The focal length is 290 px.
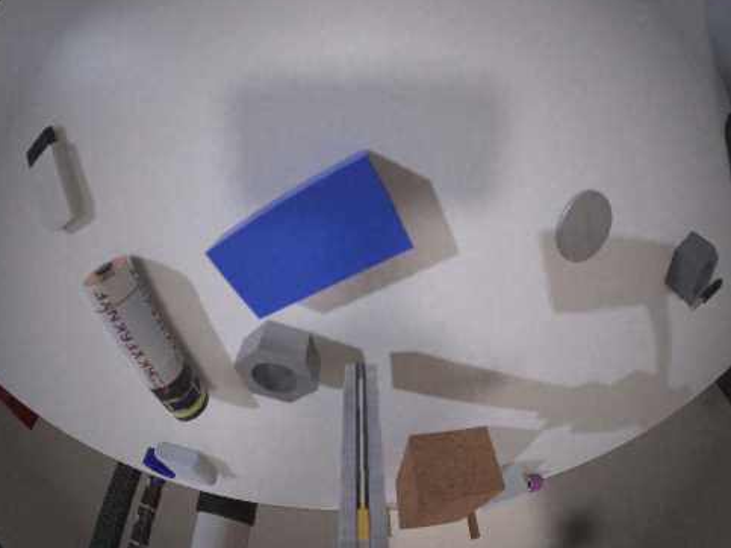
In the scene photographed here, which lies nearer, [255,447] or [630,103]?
[630,103]

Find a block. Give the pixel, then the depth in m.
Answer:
(312,236), 0.062 m

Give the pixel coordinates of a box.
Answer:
(447,477)

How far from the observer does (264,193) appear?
0.069 metres

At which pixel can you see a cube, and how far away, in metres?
(512,486), 0.164 metres

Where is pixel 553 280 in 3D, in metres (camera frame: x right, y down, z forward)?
(0.066, 0.002, 0.086)

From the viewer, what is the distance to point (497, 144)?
2.49 inches

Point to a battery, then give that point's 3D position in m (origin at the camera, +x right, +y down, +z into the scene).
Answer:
(144, 338), at (-0.075, 0.022, 0.075)

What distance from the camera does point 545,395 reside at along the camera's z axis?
0.414 ft

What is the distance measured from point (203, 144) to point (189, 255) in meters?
0.035

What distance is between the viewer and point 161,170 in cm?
6.3

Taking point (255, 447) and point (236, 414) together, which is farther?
point (255, 447)

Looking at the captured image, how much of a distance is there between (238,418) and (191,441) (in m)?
0.072

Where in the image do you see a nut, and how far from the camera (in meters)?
(279, 350), 0.082 meters

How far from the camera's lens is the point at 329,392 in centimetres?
11.2

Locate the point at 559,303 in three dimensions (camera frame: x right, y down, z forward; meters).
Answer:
(0.074, 0.011, 0.092)

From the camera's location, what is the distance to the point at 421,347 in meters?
0.099

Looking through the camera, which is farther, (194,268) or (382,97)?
(194,268)

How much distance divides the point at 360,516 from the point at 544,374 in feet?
0.736

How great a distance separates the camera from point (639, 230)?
7.5 centimetres

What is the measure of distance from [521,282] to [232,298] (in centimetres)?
9.6

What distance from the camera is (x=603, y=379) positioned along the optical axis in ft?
0.417

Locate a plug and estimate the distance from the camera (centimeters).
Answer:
(185, 462), 14.7 centimeters
